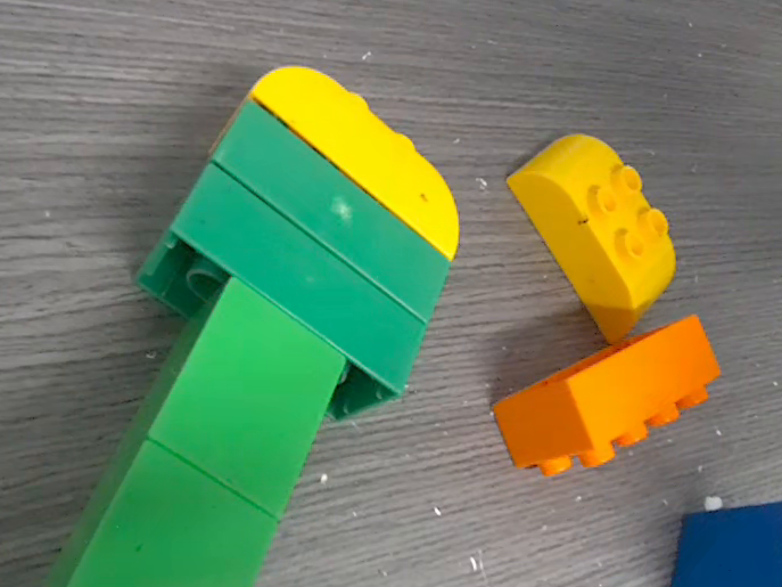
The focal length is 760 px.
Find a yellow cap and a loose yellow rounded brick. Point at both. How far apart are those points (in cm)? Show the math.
Yellow cap: at (360, 159), depth: about 18.4 cm
Loose yellow rounded brick: at (595, 235), depth: about 23.8 cm
Offset across the image: about 7.8 cm
Depth offset = 23.8 - 18.4 = 5.4 cm
Straight-line distance = sqrt(offset across the image^2 + depth offset^2) = sqrt(7.8^2 + 5.4^2) = 9.5 cm
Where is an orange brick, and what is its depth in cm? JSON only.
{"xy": [608, 396], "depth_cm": 20.4}
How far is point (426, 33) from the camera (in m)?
0.255
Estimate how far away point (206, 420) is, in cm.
14.9
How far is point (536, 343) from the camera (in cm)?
24.1
